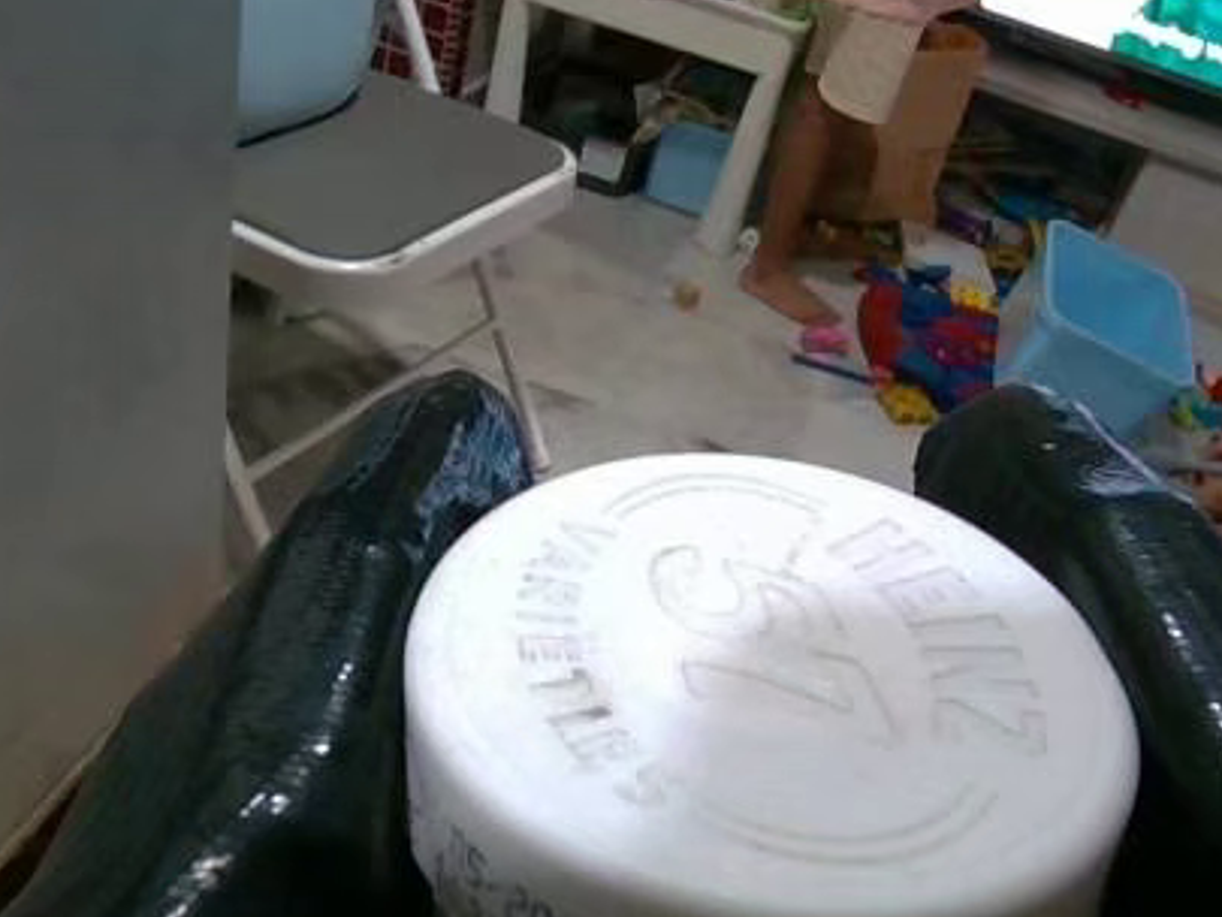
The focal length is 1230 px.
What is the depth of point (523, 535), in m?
0.070
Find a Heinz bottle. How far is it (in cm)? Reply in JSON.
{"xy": [770, 737], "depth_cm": 6.0}
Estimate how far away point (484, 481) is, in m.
0.082
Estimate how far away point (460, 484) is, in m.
0.079
